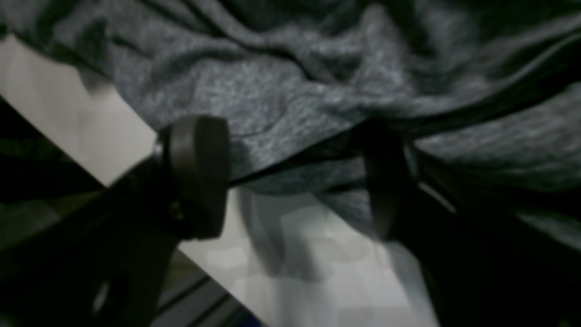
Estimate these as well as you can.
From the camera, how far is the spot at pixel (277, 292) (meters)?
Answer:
approximately 0.162 m
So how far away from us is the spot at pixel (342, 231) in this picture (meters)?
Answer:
approximately 0.144 m
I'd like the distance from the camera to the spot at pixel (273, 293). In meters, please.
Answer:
approximately 0.163 m
